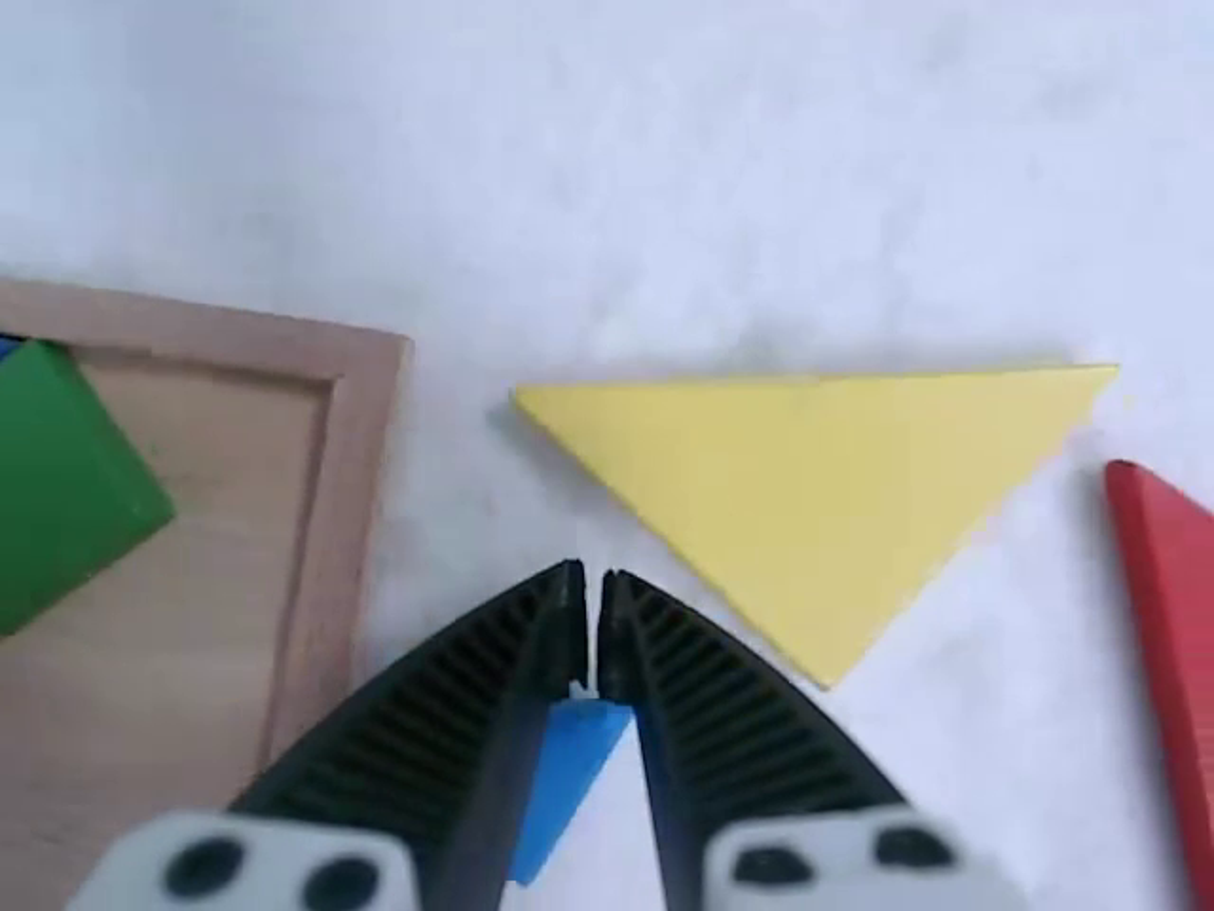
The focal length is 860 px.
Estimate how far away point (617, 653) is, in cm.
11.3
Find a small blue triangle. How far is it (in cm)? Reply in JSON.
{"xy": [588, 729], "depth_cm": 13.8}
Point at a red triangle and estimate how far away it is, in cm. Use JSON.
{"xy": [1165, 532], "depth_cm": 13.5}
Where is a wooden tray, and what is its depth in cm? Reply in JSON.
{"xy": [186, 665], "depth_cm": 14.7}
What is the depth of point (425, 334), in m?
0.148
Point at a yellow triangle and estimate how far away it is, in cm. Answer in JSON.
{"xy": [816, 494], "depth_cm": 13.9}
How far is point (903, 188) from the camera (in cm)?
14.6
